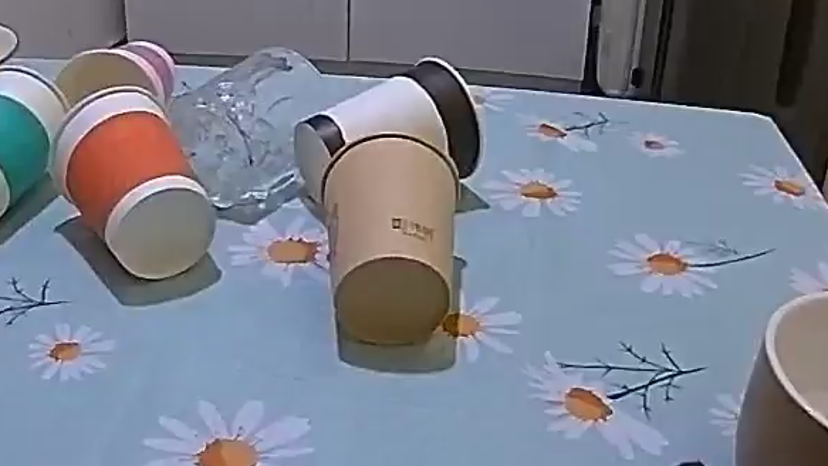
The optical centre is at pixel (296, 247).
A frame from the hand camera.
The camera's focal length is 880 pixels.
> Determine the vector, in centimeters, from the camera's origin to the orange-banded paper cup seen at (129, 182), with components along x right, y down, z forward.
(-7.8, -2.7, 42.2)
